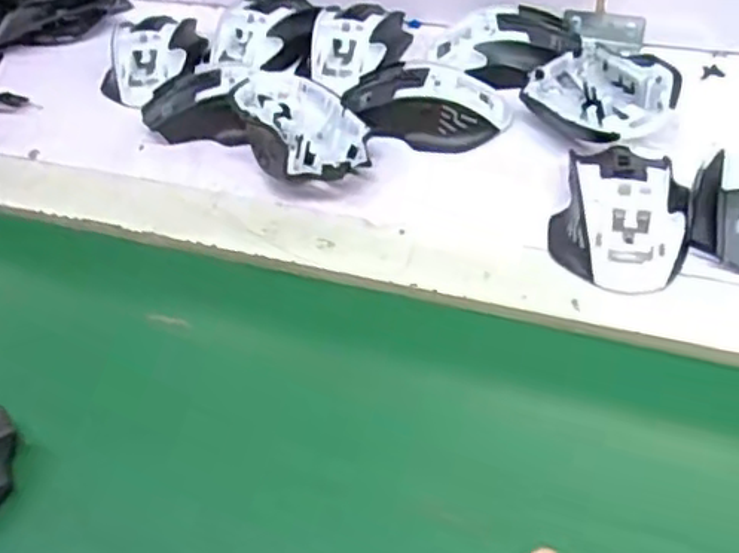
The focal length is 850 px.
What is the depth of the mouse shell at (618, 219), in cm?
48.0
